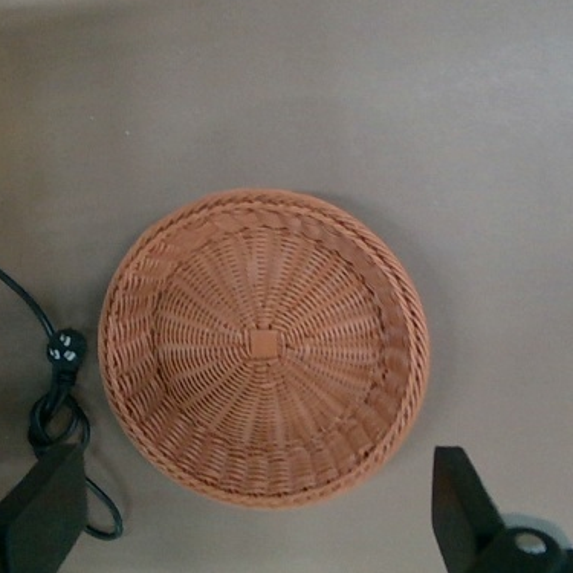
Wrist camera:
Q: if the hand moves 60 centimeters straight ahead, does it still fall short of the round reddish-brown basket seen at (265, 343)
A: No
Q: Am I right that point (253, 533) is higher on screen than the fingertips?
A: No
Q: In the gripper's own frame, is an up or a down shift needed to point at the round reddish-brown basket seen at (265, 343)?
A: Down
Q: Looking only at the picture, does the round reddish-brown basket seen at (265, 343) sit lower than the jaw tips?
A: No
